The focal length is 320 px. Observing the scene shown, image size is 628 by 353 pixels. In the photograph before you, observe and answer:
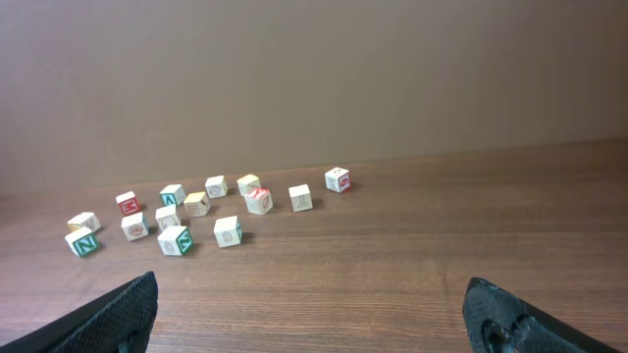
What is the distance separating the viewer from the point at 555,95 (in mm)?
529

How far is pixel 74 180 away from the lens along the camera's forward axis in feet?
2.455

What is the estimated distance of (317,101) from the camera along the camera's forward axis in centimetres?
58.8

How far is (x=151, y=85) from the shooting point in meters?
0.614

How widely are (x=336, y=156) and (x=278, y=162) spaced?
0.120m

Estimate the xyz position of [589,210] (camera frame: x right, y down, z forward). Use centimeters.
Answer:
(33.9, 4.2, 38.4)

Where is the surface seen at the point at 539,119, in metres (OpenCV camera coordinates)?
(0.398, -0.099, 0.549)

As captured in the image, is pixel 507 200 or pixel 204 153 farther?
pixel 204 153

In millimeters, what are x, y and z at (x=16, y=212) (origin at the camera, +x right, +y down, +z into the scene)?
(-637, 79, 681)

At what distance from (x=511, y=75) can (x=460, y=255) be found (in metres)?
0.351

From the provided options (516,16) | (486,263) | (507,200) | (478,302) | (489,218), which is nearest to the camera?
(478,302)

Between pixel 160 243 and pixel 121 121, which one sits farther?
pixel 121 121

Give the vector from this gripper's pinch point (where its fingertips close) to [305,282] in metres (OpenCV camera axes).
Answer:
(-0.006, 0.084, 0.258)

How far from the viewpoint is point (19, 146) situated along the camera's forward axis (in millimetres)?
722

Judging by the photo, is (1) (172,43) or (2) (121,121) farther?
(2) (121,121)

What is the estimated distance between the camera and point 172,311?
0.346m

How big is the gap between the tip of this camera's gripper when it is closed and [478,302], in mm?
47

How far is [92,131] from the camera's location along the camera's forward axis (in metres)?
0.680

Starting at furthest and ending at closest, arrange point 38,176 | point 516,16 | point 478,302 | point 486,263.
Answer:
point 38,176, point 516,16, point 486,263, point 478,302

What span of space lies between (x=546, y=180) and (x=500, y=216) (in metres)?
0.121

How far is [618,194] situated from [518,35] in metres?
0.271

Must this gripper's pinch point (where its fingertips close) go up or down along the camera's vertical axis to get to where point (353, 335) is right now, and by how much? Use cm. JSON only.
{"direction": "down", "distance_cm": 10.9}

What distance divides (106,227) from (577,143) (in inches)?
32.55

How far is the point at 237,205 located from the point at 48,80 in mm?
481

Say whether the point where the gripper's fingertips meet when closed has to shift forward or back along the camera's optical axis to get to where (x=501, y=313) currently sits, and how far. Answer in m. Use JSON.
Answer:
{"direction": "back", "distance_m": 0.018}

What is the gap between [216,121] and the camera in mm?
631

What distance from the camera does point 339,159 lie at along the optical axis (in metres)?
0.634
